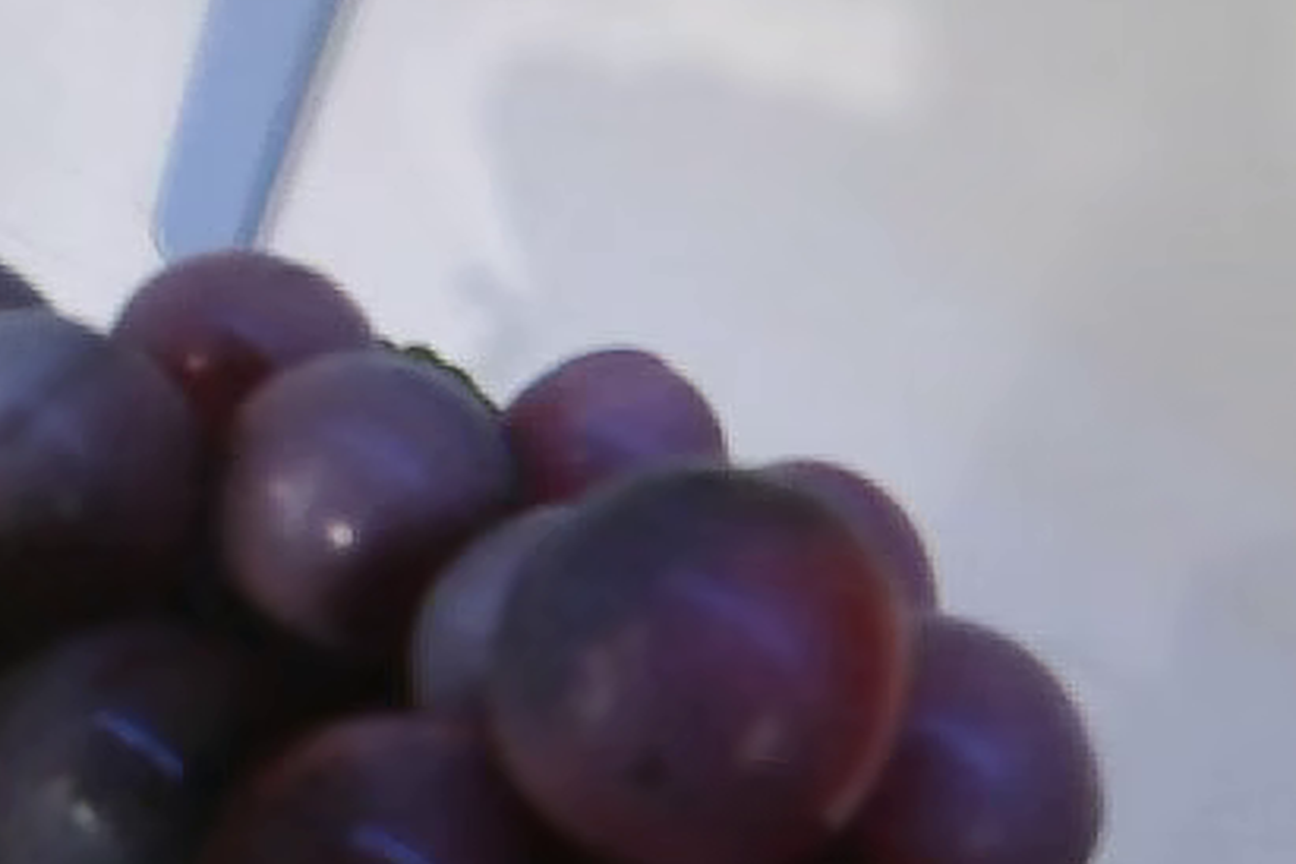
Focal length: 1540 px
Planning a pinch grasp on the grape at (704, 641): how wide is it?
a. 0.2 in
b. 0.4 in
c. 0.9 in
c
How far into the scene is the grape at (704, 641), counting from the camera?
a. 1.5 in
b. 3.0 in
b
